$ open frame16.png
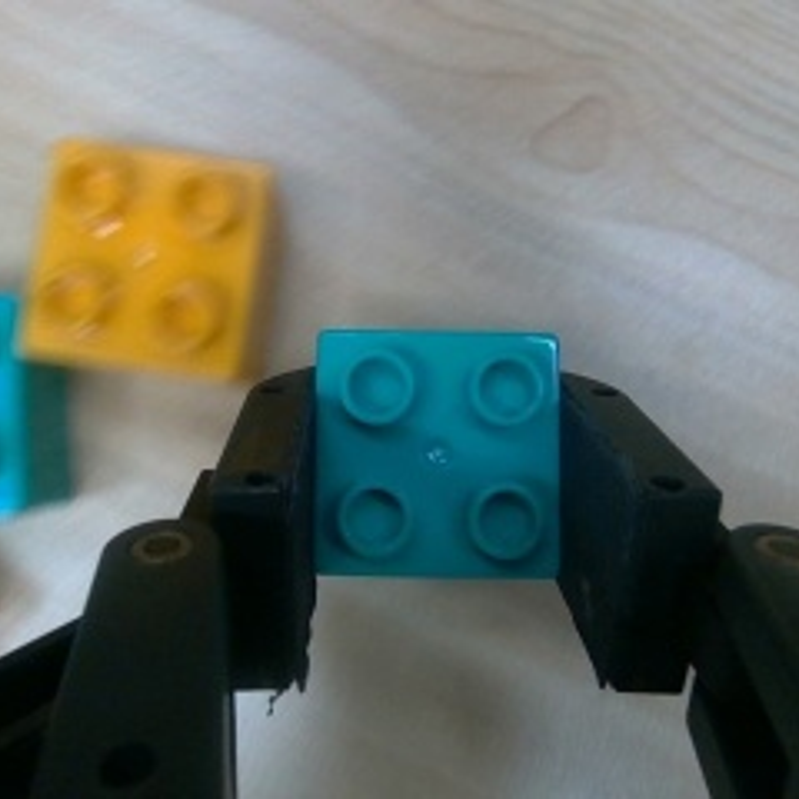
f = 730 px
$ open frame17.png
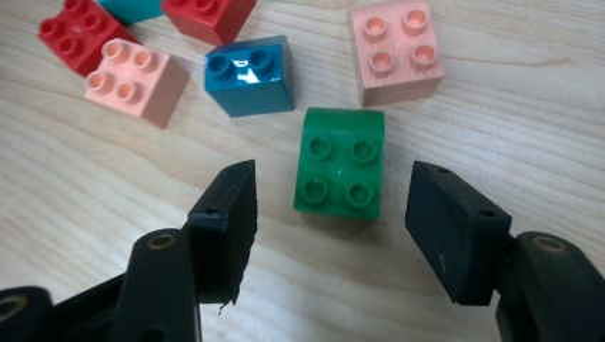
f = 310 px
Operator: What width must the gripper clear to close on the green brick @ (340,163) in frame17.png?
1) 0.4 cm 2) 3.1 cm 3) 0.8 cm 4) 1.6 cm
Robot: 2
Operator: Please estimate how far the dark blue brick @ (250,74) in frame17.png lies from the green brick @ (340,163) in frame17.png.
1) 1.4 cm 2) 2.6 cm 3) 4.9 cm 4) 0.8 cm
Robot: 3
